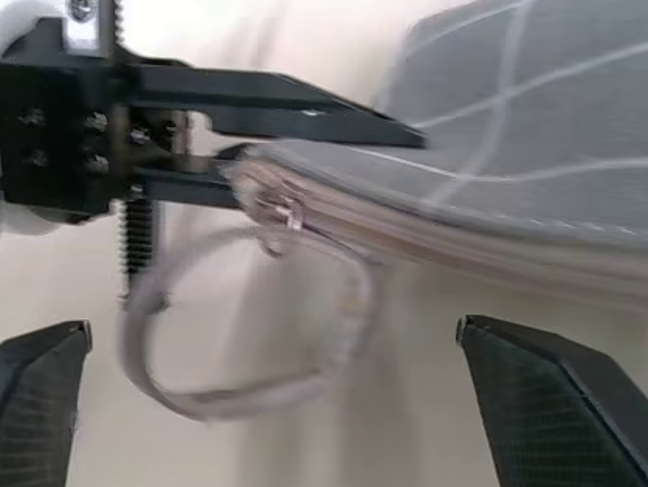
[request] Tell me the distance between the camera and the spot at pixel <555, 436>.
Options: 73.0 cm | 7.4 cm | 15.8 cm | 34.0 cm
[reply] 7.4 cm
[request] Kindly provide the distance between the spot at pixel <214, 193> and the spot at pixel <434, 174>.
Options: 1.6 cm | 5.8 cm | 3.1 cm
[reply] 5.8 cm
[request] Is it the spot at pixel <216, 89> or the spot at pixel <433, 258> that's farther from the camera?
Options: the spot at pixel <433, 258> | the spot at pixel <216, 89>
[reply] the spot at pixel <216, 89>
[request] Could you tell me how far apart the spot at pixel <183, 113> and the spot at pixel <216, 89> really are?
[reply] 1.9 cm
